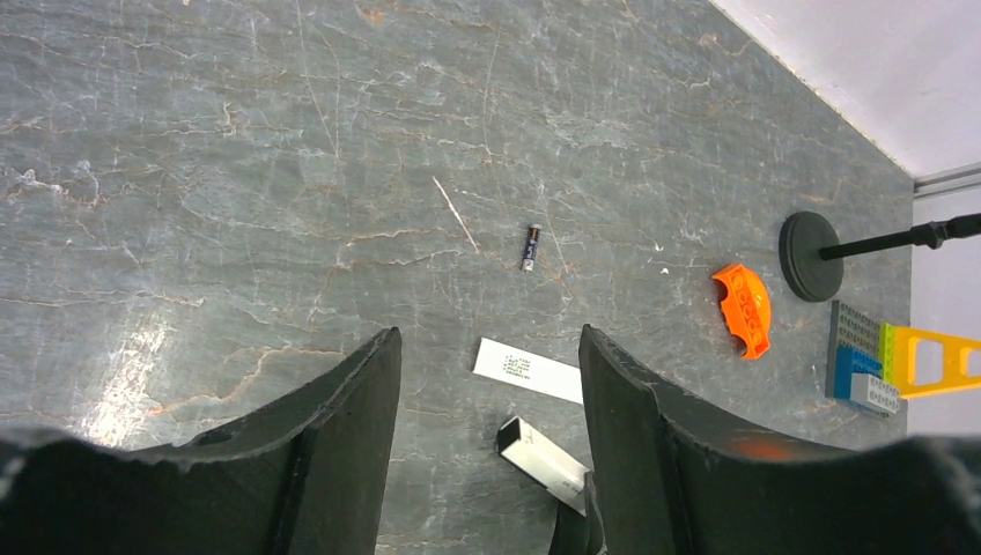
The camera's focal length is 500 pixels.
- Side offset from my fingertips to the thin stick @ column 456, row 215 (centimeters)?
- 3.0 centimeters left.
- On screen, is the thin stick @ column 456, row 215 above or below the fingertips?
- Above.
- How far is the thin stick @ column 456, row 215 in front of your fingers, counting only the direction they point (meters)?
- 0.214 meters.
